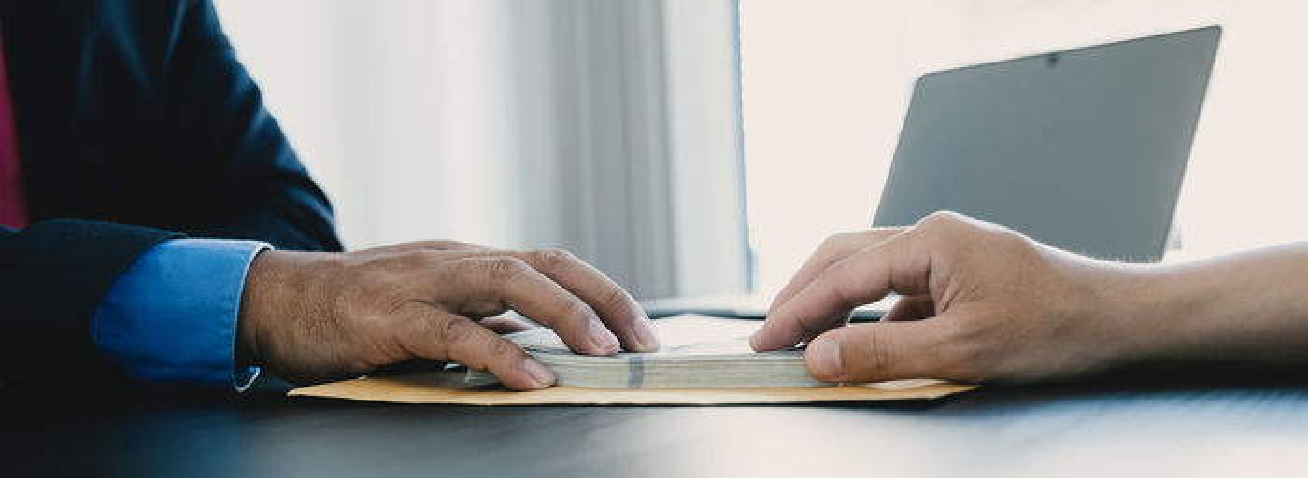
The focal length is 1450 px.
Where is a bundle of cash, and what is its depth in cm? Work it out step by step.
Location: (671, 363)
Endpoints: (469, 370), (828, 385)
Apparent size = sqrt((828 - 469)**2 + (385 - 370)**2) = 359 px
Physical size ~ 14.1 cm
Depth = focal length * physical size / apparent size = 1450 * 14.1 / 359 = 56.9 cm
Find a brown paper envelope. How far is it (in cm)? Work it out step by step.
Location: (610, 394)
Endpoints: (290, 394), (968, 389)
Apparent size = sqrt((968 - 290)**2 + (394 - 389)**2) = 678 px
Physical size ~ 28.0 cm
Depth = focal length * physical size / apparent size = 1450 * 28.0 / 678 = 59.9 cm
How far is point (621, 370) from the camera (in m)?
0.571
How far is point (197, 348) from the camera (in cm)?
66.2
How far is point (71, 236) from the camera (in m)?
0.636
